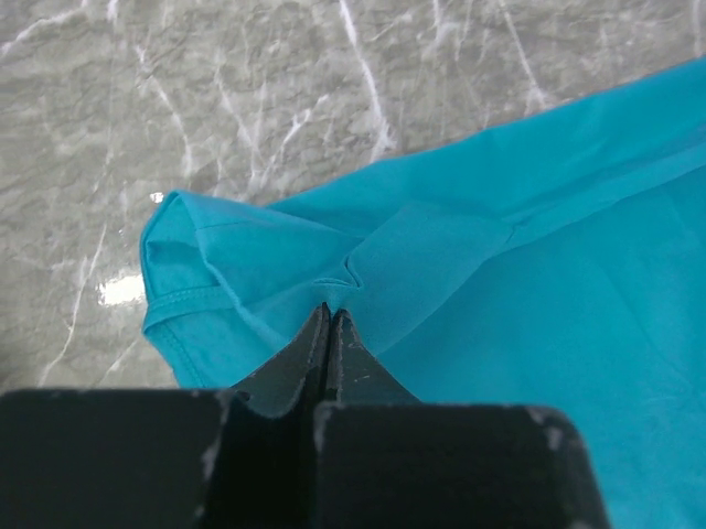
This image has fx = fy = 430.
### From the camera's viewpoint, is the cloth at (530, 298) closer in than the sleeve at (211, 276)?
No

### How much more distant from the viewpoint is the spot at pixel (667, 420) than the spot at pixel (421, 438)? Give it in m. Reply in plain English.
Along the depth axis, the spot at pixel (667, 420) lies beyond the spot at pixel (421, 438) by 0.262 m.

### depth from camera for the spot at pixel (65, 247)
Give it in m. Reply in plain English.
The picture puts the spot at pixel (65, 247) at a depth of 0.251 m.

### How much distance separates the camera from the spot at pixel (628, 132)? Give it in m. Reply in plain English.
Relative to the camera, the spot at pixel (628, 132) sits at a depth of 0.287 m.

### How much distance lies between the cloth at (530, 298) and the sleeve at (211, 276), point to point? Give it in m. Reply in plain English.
distance from the cloth at (530, 298) to the sleeve at (211, 276) is roughly 0.203 m

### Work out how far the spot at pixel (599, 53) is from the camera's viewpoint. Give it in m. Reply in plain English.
Along the camera's viewing axis, the spot at pixel (599, 53) is 0.300 m out.

